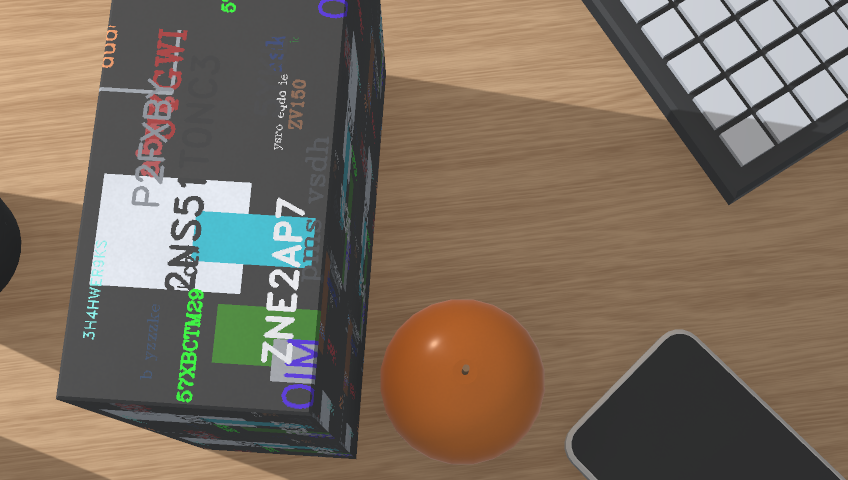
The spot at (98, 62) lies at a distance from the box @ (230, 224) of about 250 mm.
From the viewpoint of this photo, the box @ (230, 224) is 283 mm away.
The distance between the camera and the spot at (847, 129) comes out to 491 mm.
